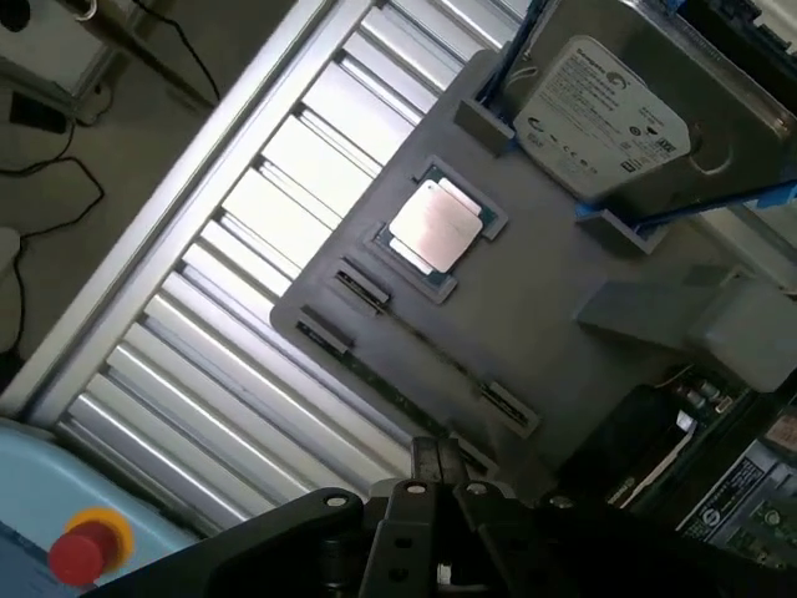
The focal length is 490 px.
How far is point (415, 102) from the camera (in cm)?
29.1
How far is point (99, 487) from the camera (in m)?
0.268
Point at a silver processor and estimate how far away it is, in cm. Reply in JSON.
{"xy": [435, 227], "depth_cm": 27.4}
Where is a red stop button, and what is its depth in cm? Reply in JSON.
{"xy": [87, 548], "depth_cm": 24.8}
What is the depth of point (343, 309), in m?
0.291
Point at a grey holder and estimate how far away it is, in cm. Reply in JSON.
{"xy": [523, 313], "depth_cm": 29.1}
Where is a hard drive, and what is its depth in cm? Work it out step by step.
Location: (604, 105)
Endpoints: (535, 27), (729, 194)
Size in the image = sqrt((729 - 535)**2 + (194 - 27)**2) = 256 px
Real size ~ 9.6 cm
Depth = focal length * real size / size in the image = 490 * 9.6 / 256 = 18.4 cm
